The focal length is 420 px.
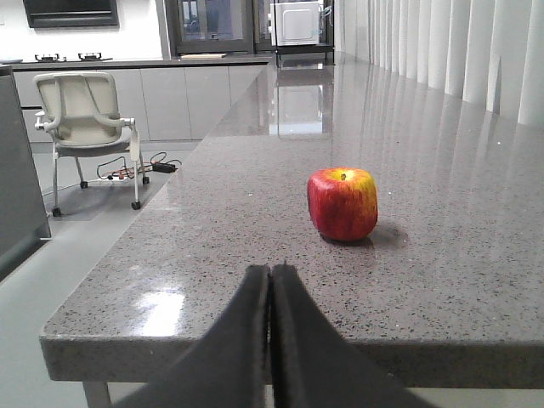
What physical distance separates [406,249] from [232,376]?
34.7cm

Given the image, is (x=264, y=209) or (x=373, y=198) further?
(x=264, y=209)

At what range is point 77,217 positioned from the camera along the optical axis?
2640 millimetres

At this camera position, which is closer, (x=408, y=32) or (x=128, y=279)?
(x=128, y=279)

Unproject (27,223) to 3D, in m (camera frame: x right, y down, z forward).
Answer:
(-1.252, 0.173, 2.182)

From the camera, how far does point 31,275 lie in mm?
1990

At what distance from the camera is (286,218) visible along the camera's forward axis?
0.469 metres

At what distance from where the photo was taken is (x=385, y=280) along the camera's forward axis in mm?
342

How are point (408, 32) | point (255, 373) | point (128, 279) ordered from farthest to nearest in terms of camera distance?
point (408, 32), point (128, 279), point (255, 373)

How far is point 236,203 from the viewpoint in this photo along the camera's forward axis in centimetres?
51.7

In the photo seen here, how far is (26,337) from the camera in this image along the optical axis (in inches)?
61.75

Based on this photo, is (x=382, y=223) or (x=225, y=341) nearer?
(x=225, y=341)

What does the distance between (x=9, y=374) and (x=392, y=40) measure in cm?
202.3

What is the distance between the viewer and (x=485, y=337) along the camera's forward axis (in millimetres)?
276

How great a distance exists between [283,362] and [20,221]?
240.6cm

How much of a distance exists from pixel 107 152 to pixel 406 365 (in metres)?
2.624

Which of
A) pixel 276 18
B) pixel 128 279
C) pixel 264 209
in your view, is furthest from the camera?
pixel 276 18

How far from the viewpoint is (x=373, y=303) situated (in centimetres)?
31.4

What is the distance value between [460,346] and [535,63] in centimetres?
74.8

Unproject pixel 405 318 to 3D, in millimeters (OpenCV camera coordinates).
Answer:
(95, 91, 296)

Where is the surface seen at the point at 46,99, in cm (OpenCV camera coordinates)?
(-128.1, -51.8, 242.0)

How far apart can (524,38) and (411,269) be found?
0.757 meters

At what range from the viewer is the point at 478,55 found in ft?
3.530
